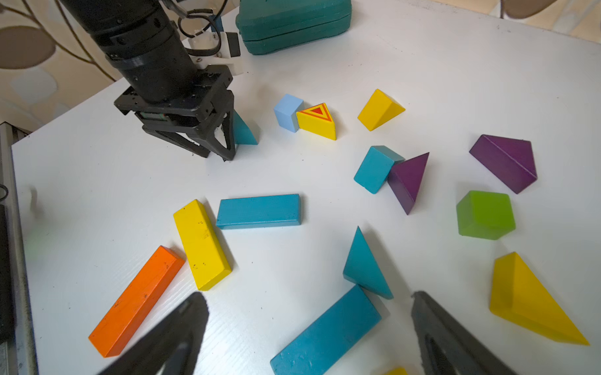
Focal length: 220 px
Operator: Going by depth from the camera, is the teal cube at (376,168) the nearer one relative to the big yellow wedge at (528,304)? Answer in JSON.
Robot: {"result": false}
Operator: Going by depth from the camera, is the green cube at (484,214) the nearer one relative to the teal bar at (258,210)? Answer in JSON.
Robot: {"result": true}
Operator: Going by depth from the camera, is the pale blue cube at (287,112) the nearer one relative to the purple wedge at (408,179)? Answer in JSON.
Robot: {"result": false}
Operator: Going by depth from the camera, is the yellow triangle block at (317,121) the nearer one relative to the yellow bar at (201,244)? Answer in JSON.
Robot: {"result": false}
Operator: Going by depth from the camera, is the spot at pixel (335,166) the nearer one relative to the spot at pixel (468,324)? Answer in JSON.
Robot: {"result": false}
